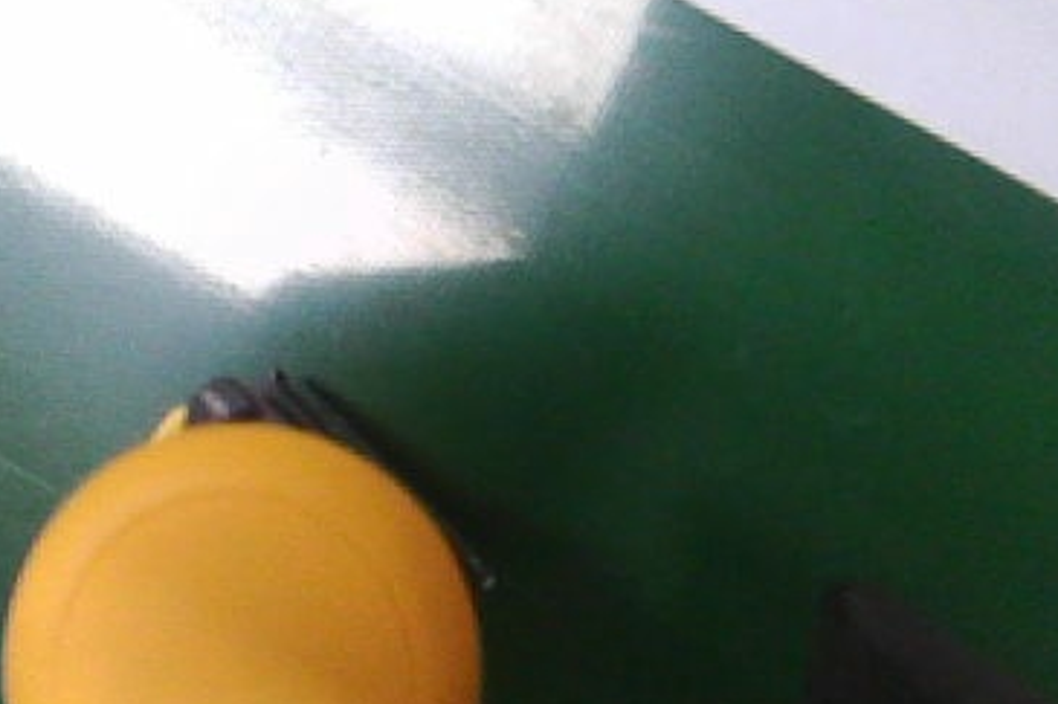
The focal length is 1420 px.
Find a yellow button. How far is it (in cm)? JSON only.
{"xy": [242, 676], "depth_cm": 11.7}
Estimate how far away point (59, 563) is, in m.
0.121
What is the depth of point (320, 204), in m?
0.187
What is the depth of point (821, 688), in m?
0.115
